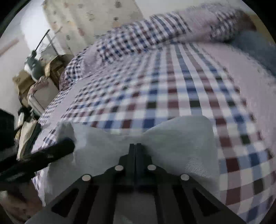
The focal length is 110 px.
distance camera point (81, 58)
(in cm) 72cm
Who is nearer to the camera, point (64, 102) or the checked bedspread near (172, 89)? the checked bedspread near (172, 89)
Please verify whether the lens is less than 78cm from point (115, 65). yes
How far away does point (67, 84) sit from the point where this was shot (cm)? 78cm
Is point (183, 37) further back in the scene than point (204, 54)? yes
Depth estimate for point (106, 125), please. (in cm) 24cm
